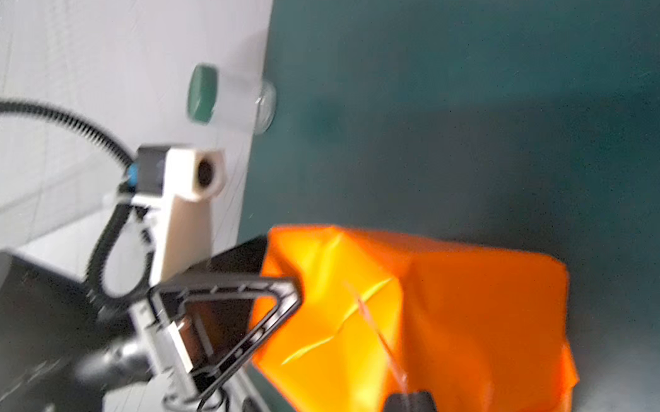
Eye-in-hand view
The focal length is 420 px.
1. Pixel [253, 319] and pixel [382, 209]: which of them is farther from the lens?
Pixel [382, 209] is deeper.
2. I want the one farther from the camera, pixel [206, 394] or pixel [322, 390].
Pixel [206, 394].
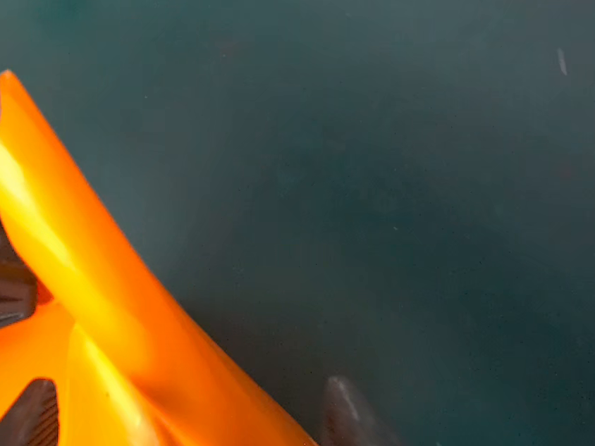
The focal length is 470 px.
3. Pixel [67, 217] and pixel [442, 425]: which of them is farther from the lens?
Pixel [442, 425] is deeper.
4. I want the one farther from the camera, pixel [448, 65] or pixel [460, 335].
Pixel [448, 65].
